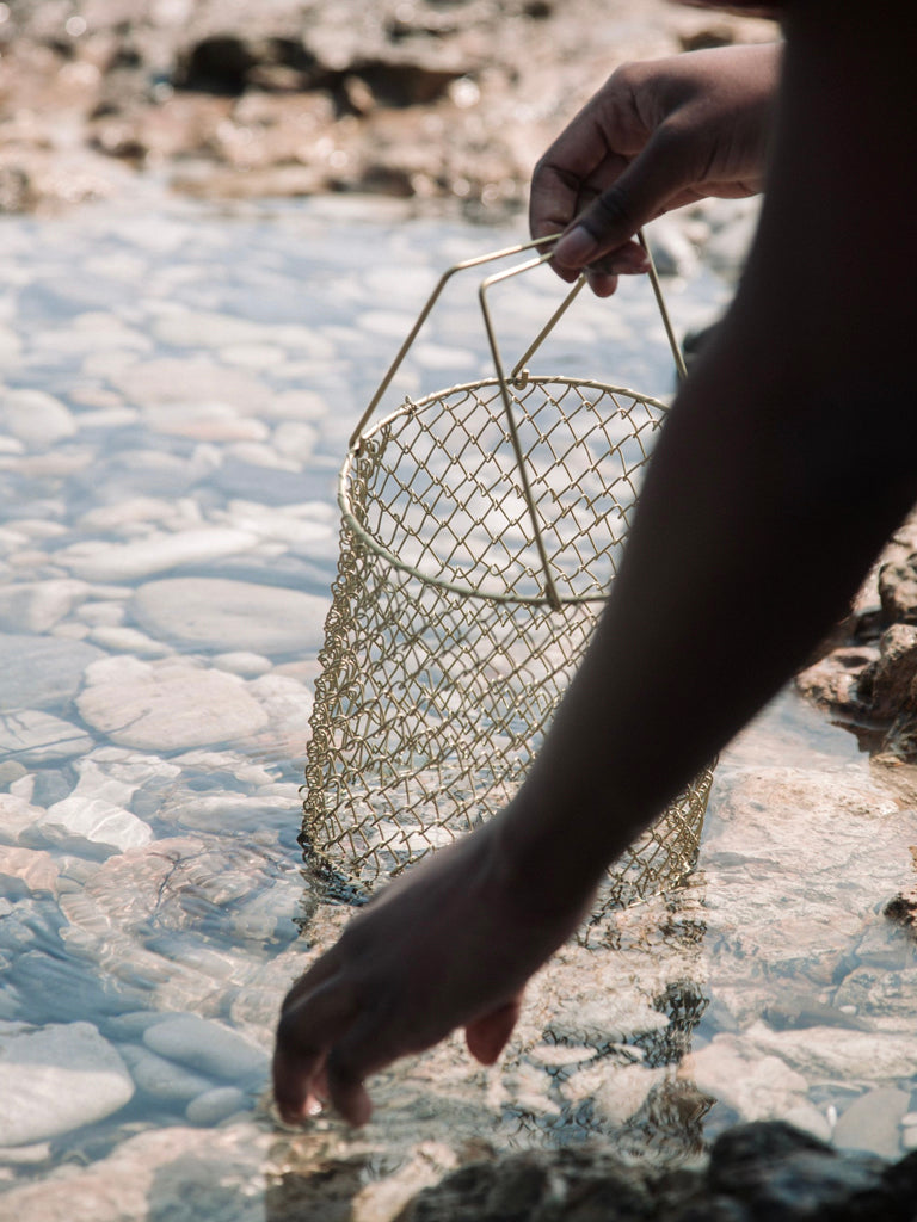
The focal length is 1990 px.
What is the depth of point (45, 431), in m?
1.69
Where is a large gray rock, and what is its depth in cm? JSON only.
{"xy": [231, 615], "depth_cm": 140.2}
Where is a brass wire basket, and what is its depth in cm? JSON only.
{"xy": [471, 606], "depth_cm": 124.7}
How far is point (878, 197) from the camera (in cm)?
73.5
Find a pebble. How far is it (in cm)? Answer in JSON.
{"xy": [157, 555], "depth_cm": 147.7}
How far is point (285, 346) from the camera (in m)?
1.94
